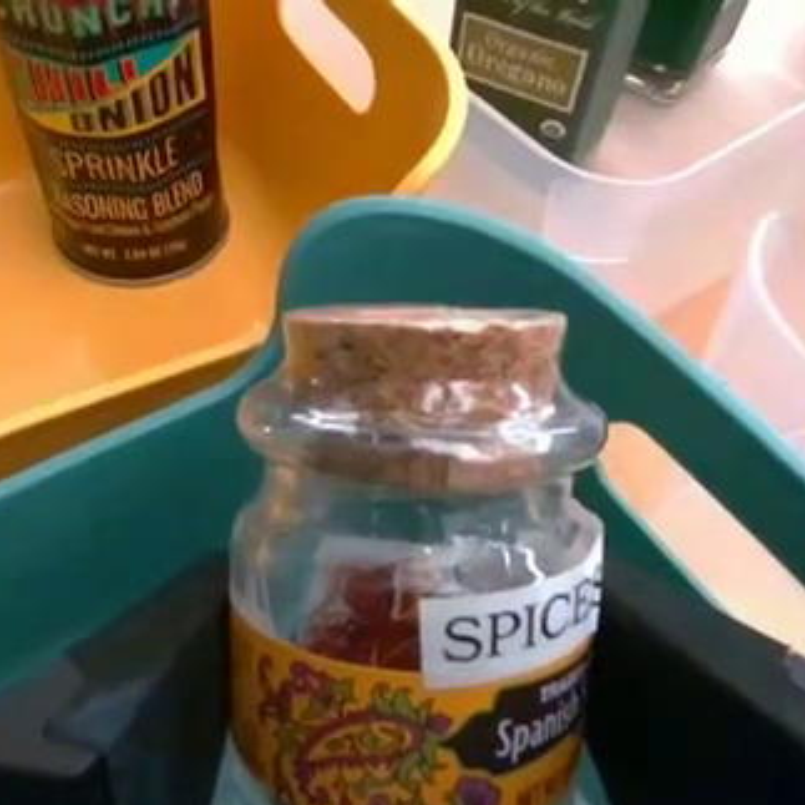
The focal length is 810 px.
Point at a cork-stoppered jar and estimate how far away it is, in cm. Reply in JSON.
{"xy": [414, 549], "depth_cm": 8.5}
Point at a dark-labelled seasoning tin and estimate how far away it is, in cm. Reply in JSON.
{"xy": [105, 58], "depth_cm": 17.3}
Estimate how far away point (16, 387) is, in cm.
21.0
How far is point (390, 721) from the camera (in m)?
0.09
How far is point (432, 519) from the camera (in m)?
0.09
